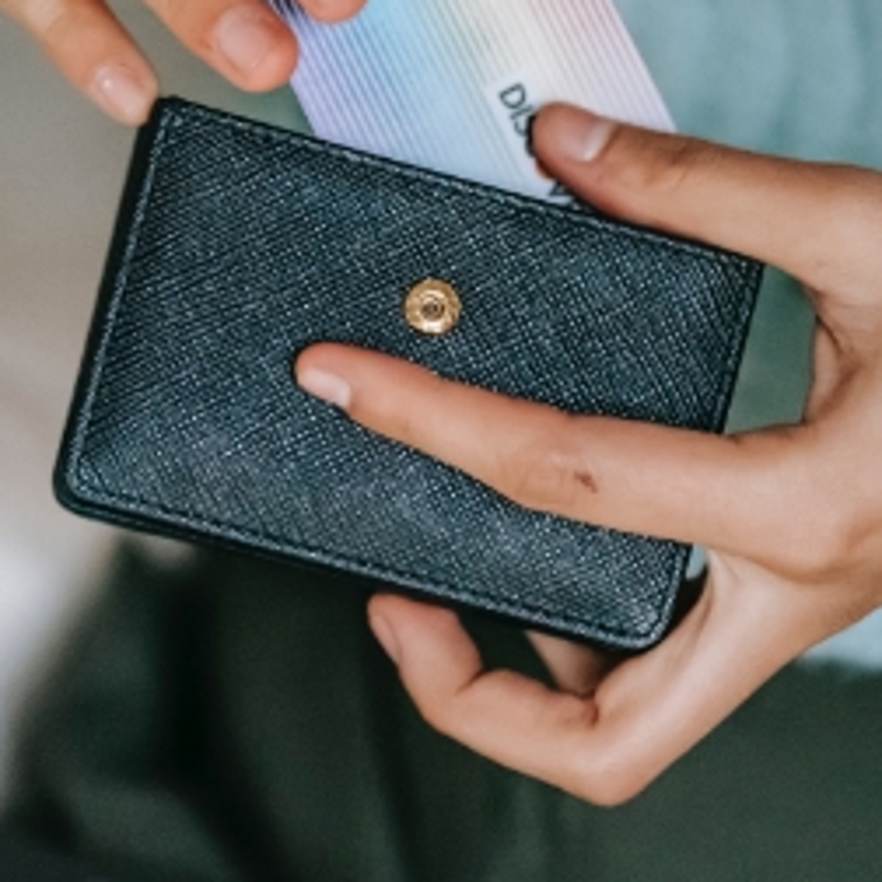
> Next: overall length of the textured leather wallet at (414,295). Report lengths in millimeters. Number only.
103
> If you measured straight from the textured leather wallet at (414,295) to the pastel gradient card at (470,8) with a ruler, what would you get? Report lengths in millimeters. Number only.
48
